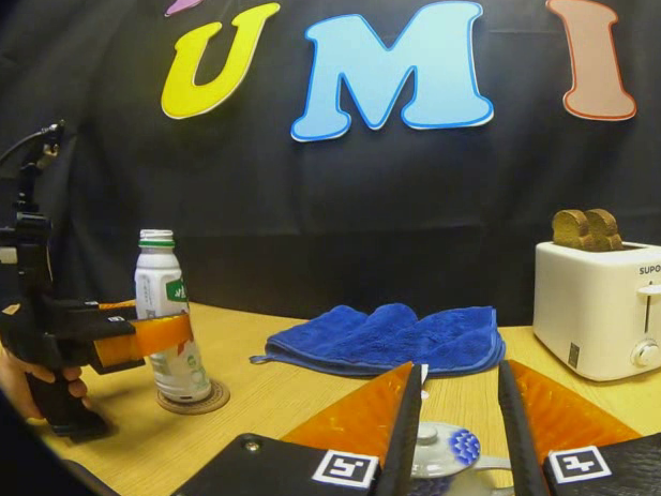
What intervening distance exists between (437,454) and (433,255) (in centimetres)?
42.8

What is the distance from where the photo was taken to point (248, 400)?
35.8 cm

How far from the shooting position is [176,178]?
2.434ft

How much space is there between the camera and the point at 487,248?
51.0cm

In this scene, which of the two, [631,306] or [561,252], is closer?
[631,306]

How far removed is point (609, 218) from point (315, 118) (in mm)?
519

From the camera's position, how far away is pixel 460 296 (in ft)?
1.768

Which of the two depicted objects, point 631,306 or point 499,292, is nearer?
point 631,306

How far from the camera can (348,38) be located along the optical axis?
0.562m

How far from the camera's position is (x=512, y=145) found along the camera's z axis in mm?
469

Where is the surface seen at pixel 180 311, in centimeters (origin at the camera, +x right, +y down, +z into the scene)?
(-16.2, 7.4, 32.7)

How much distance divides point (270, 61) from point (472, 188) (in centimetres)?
52.0

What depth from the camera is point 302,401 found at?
354 millimetres

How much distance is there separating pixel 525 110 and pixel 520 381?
528mm

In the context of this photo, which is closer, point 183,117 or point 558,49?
point 558,49

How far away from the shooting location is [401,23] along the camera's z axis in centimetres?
52.3

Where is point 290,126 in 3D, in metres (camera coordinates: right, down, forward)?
(-0.088, -0.253, 0.615)
